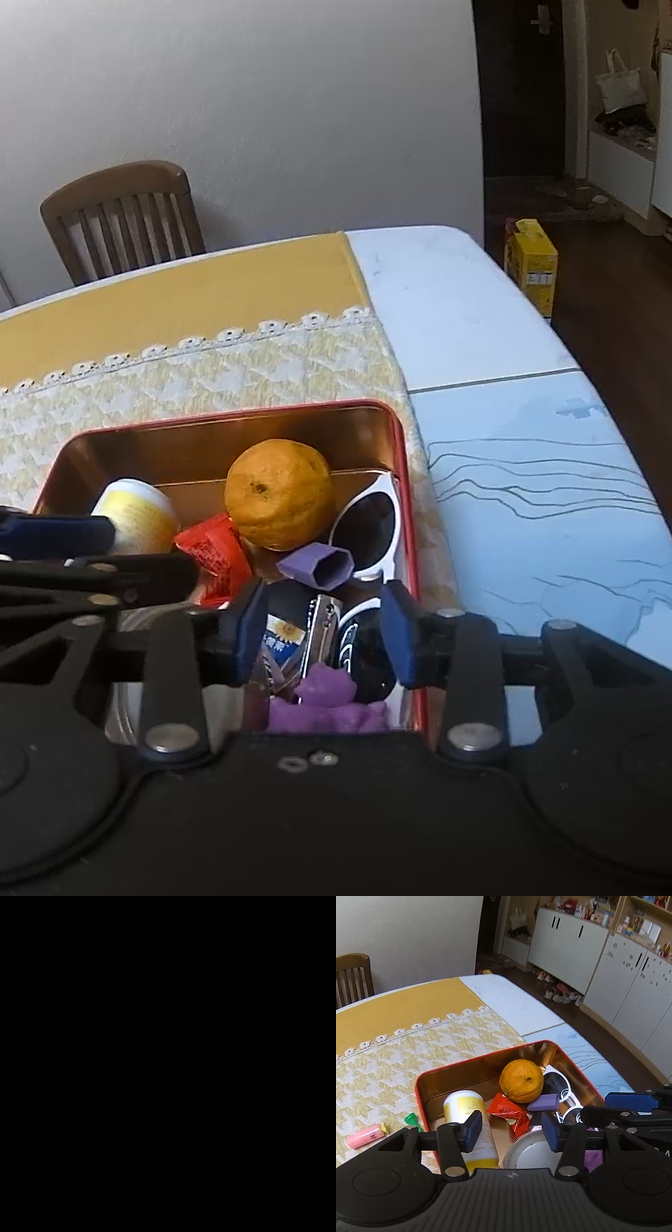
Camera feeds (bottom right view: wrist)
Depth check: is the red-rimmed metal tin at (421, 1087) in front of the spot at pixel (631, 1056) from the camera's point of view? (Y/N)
Y.

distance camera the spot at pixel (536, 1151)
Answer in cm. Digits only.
16.8

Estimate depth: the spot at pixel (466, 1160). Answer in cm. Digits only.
14.7

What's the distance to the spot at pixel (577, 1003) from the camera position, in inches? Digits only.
78.5

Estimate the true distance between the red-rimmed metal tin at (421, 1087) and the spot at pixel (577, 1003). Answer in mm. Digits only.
2136

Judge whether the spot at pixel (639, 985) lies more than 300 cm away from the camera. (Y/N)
N.

